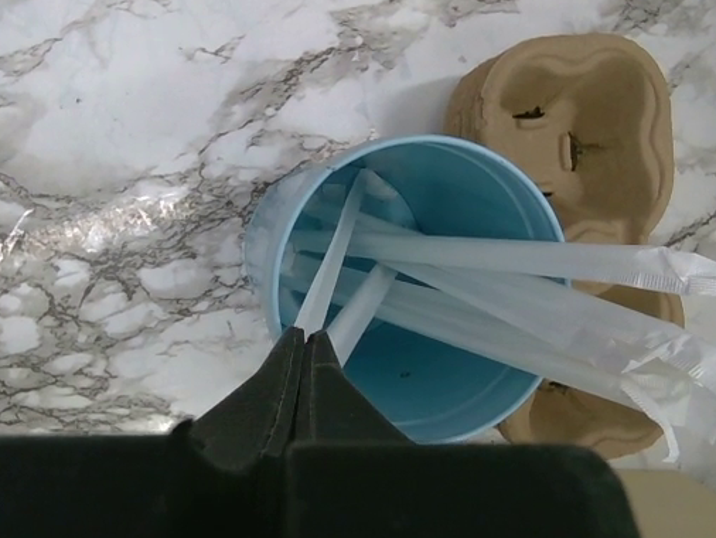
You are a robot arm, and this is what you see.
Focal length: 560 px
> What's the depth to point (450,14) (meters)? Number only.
0.333
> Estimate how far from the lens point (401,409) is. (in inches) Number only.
8.5
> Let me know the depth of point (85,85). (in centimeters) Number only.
28.9
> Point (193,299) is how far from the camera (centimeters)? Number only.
31.6
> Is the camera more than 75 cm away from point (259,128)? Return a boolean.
false
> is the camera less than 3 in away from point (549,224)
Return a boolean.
false
